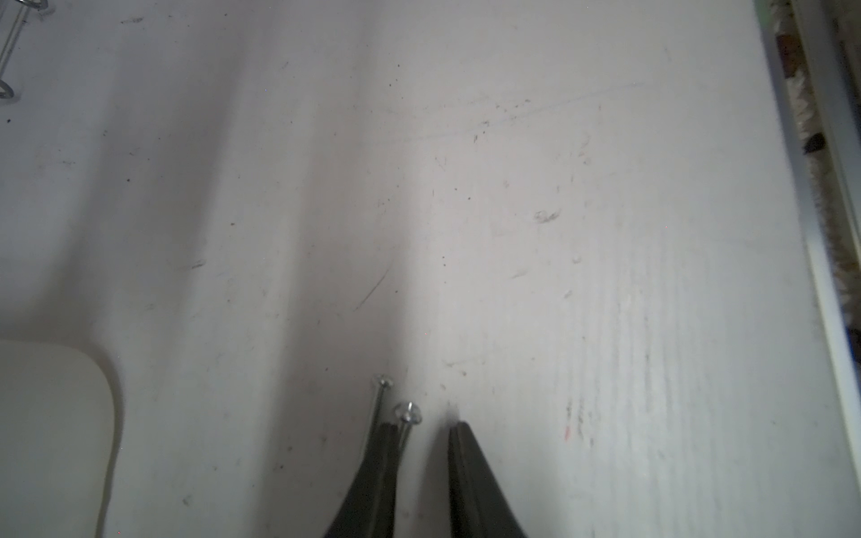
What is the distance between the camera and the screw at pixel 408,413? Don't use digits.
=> Four inches
